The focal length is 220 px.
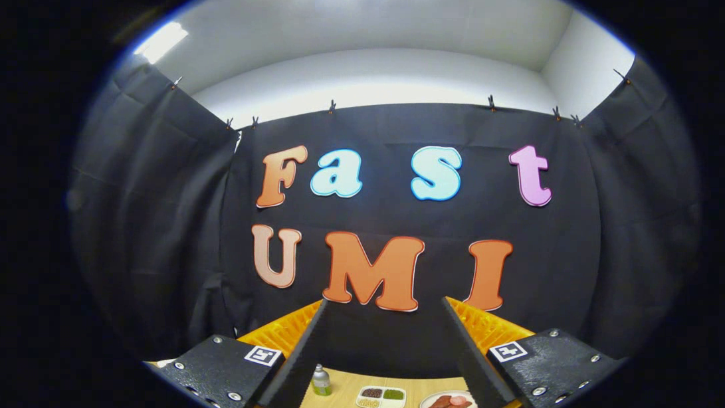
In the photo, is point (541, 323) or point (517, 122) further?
point (517, 122)

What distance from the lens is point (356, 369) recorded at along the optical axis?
2.189ft

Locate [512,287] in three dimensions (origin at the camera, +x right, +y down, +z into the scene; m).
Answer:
(0.521, 0.337, 0.583)

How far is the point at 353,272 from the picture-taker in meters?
0.777

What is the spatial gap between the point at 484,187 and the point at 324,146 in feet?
2.513

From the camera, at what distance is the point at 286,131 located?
120.8 cm

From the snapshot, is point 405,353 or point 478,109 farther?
point 478,109

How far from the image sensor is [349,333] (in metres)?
0.722

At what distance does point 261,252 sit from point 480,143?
3.805 ft

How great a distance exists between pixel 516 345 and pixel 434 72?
5.824ft

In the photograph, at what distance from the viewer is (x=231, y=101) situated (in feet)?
5.709

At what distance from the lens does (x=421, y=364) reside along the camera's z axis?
597 mm

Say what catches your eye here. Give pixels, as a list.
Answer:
- plate (449,406)
- small bottle (320,381)
- divided tray (381,400)

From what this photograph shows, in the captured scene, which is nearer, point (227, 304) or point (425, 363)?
point (425, 363)

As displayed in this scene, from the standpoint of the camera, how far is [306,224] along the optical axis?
92.7cm

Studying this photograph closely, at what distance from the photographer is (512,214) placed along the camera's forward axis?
661 mm

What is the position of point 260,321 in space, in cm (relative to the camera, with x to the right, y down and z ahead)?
(-58.2, 72.4, 93.5)

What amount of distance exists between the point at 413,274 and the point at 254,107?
1908mm
